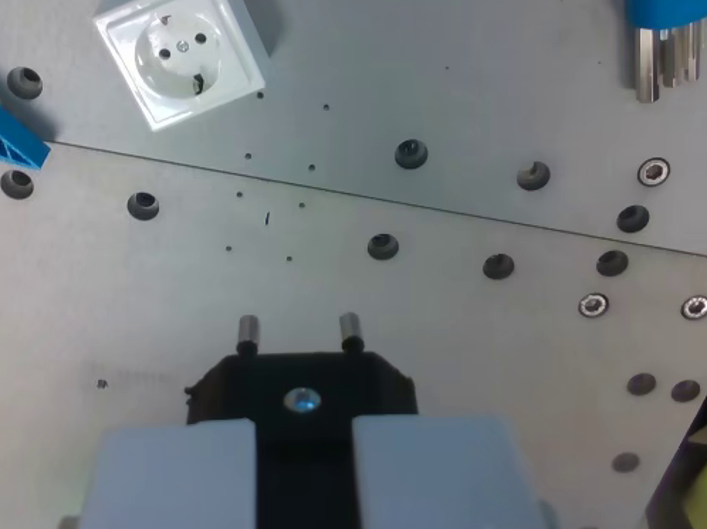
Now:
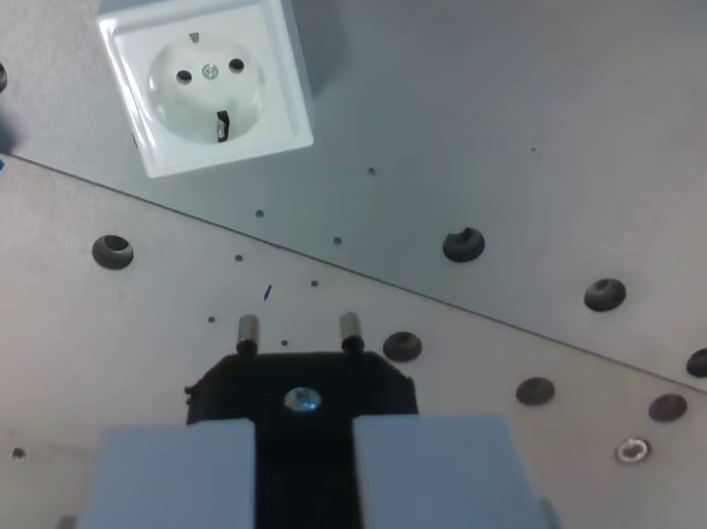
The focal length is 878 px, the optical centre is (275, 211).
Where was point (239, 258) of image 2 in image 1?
[239, 195]
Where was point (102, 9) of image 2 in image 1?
[97, 12]
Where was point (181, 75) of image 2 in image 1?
[162, 53]
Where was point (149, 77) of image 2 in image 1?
[137, 55]
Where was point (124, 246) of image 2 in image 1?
[152, 201]
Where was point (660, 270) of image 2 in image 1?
[573, 148]
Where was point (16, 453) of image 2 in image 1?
[100, 384]
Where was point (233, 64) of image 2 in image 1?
[198, 38]
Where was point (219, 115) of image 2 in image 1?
[195, 78]
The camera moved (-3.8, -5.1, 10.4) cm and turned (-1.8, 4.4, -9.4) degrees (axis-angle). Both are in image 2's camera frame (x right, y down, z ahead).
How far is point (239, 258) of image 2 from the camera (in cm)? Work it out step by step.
In image 1: (239, 195)
Lens distortion: small
With the camera's turn undone = (239, 195) rotated by (1.8, -4.4, 9.4) degrees = (177, 156)
Shift in y = 156 − 258 = -102 px
Pixels from centre = 156 − 211 = -55 px
Depth = (focal length × move down − pixels from centre × move ahead) / shift = (878 × (-5.1) − (-55) × 10.4) / (-102) = (-4477.8 − (-572)) / (-102) = -3905.8 / (-102) = 38.3 cm
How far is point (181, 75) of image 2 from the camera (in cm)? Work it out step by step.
In image 1: (162, 53)
Lens distortion: small
With the camera's turn undone = (162, 53) rotated by (1.8, -4.4, 9.4) degrees = (122, 0)
Shift in y = 0 − 75 = -75 px
Pixels from centre = 0 − 211 = -211 px
Depth = (focal length × move down − pixels from centre × move ahead) / shift = (878 × (-5.1) − (-211) × 10.4) / (-75) = (-4477.8 − (-2194.4)) / (-75) = -2283.4 / (-75) = 30.4 cm
